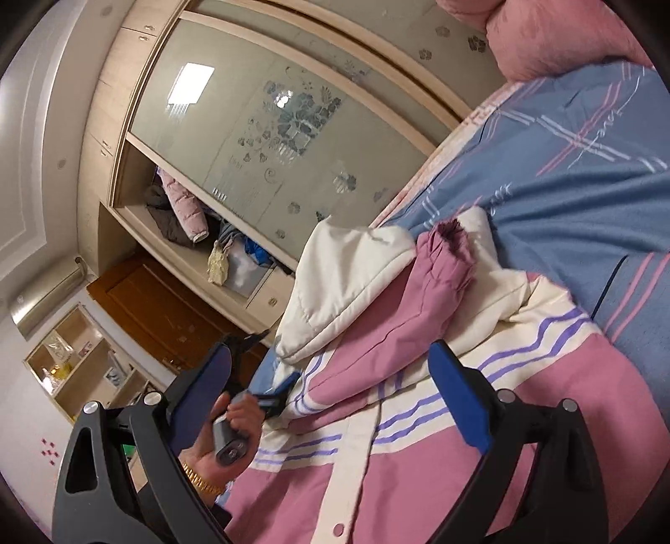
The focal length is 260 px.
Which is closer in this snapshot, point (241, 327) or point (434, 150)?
point (434, 150)

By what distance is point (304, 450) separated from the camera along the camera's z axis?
300mm

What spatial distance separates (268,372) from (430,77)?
1.176 m

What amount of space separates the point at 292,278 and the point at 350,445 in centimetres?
113.6

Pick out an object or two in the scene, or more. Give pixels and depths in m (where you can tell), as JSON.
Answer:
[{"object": "pink sleeve", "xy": [418, 302], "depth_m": 0.220}, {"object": "blue bed", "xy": [587, 175]}, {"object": "brown door", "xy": [166, 309], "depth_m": 1.967}, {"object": "pink quilt", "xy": [562, 37]}]

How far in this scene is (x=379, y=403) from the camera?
0.265m

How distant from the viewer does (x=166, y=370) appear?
1639mm

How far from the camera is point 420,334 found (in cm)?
20.8

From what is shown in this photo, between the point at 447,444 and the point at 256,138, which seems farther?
the point at 256,138

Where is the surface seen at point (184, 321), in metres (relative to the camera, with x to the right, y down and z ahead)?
(-1.310, 0.427, 2.027)

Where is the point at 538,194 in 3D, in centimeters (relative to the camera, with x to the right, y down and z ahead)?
(25.3, -9.6, 22.9)

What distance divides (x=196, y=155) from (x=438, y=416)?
130.8 centimetres

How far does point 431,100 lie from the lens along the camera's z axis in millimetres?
764

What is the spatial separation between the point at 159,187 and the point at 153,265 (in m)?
1.069

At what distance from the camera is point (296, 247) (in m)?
1.180

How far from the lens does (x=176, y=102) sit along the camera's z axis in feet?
2.897

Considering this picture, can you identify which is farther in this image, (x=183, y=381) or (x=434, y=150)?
(x=434, y=150)

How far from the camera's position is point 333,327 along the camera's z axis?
0.293 metres
